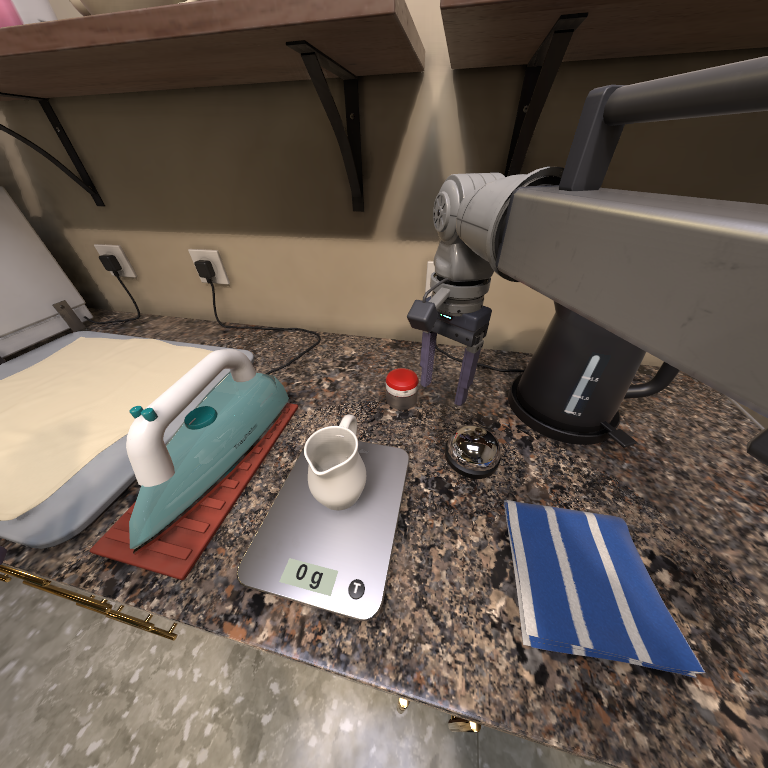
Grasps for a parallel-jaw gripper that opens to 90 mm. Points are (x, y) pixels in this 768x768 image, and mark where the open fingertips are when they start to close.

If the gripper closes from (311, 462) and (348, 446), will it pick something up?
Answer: No

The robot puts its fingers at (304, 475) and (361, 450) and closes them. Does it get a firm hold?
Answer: Yes

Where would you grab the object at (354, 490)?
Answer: [[299, 471], [367, 453]]

